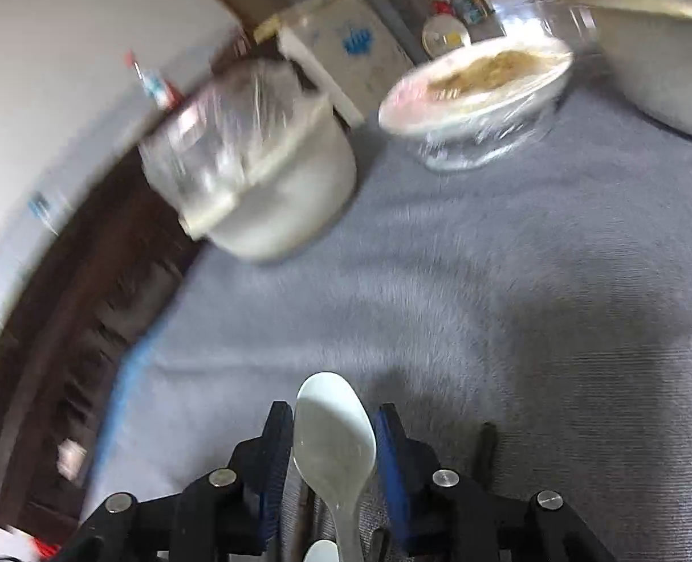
Query: How far into the scene is point (380,82), counting from the camera? Tell me briefly.
Result: About 167.1 centimetres from the camera.
Query: which of point (222,37) and point (563,230) does the camera see from farther away
Tell me briefly.
Result: point (222,37)
Query: In three-dimensional space, how far apart are point (222,37) and point (345,151)? Answer in a sentence.
Result: It's about 211.8 centimetres.
Query: Is point (512,402) or is point (339,215) the farther one from the camera? Answer in a sentence.
Result: It's point (339,215).
Query: Give me the depth of point (349,329). Tell me briefly.
Result: Depth: 22.0 centimetres.
Query: Calculate the distance from point (339,215) to point (380,82). Tell me briefly.
Result: Close to 170.4 centimetres.
Query: Say whether point (345,151) is located less than 60 centimetres from the camera that shot this. Yes or no?
Result: yes
